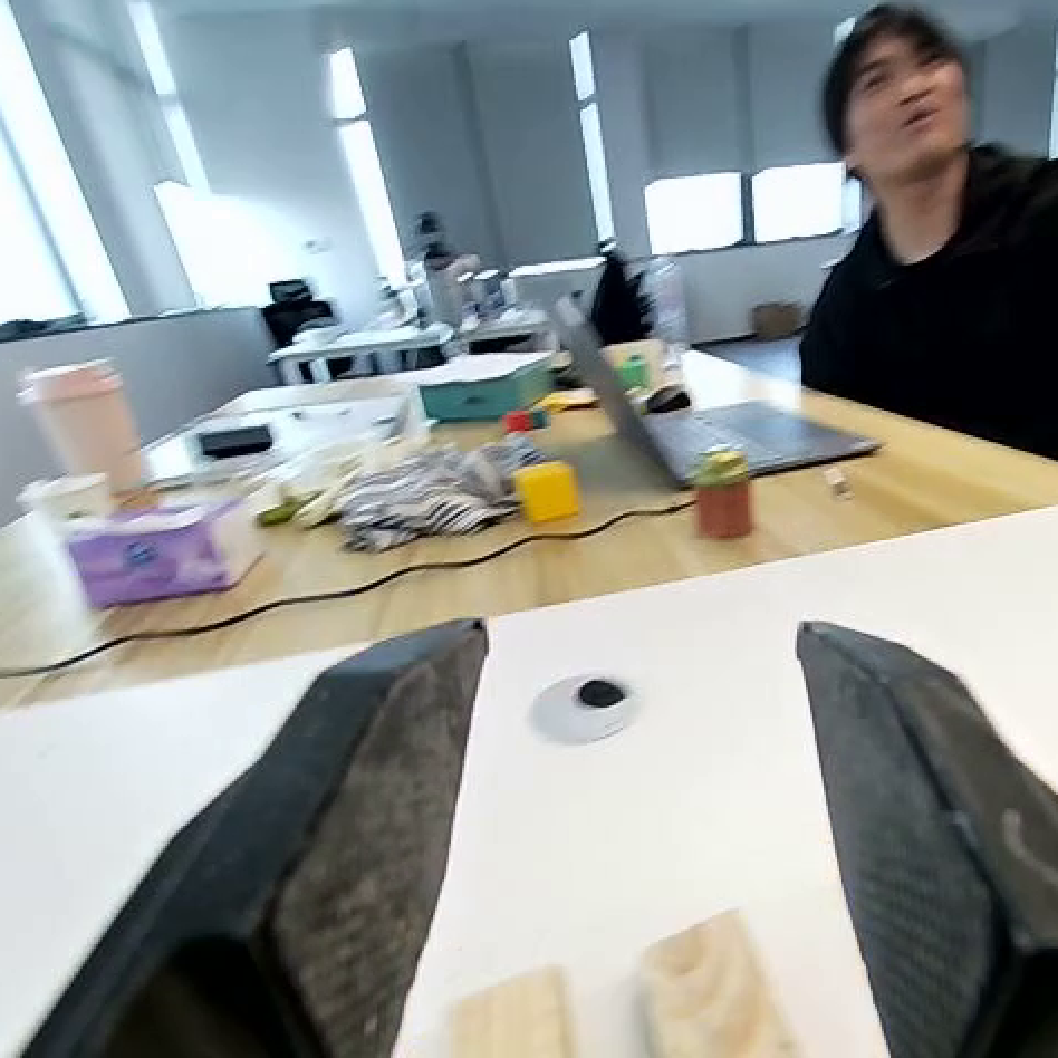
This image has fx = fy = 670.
In reality, the tissue box at pixel (x=155, y=554) is 77 millimetres wide.
